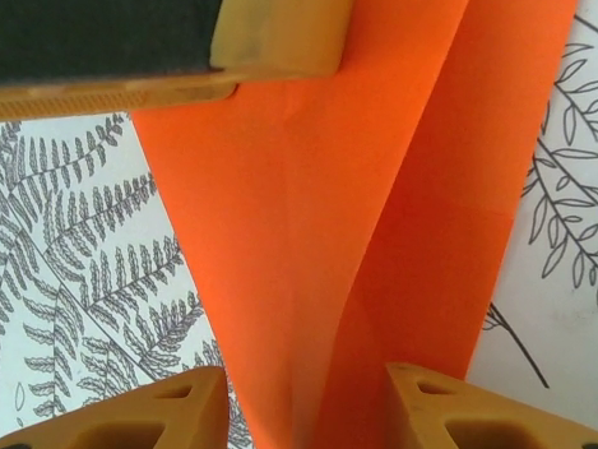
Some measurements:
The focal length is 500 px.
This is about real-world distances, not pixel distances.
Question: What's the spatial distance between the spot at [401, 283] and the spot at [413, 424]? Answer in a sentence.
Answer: The real-world distance between the spot at [401, 283] and the spot at [413, 424] is approximately 2.8 cm.

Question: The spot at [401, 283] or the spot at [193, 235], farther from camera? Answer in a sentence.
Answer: Between the spot at [401, 283] and the spot at [193, 235], the greater distance from the camera belongs to the spot at [193, 235].

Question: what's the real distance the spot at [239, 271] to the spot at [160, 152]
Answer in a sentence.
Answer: A string stretched from the spot at [239, 271] to the spot at [160, 152] would measure 3.7 cm.

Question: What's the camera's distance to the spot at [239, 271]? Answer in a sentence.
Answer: The camera sees the spot at [239, 271] at a depth of 11.1 cm.

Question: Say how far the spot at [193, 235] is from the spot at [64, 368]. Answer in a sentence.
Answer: From the spot at [193, 235] to the spot at [64, 368] it is 6.1 cm.

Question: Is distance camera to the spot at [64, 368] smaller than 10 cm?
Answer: no

